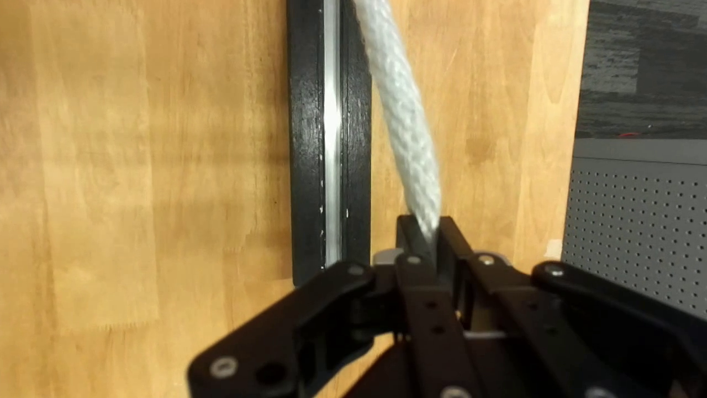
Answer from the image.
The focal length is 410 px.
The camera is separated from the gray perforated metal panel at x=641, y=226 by 38.0 inches.
